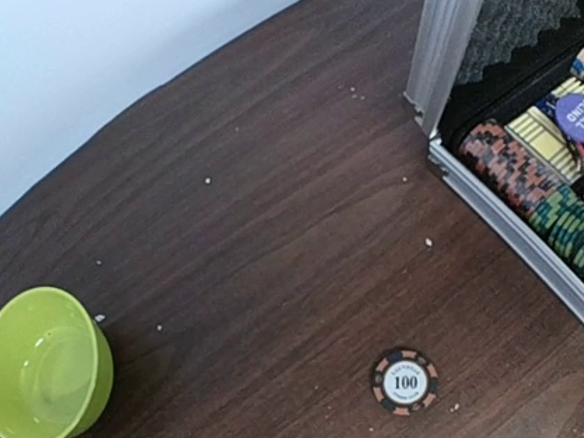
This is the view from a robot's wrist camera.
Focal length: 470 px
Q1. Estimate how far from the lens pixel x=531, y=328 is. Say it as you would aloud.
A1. twenty-seven centimetres

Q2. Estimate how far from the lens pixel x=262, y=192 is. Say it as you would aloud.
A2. thirty-six centimetres

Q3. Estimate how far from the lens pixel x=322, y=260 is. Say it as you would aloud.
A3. thirty-three centimetres

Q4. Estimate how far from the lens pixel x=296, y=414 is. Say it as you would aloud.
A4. twenty-eight centimetres

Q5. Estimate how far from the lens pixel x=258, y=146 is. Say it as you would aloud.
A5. thirty-eight centimetres

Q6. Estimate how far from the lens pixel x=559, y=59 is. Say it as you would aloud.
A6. thirty-two centimetres

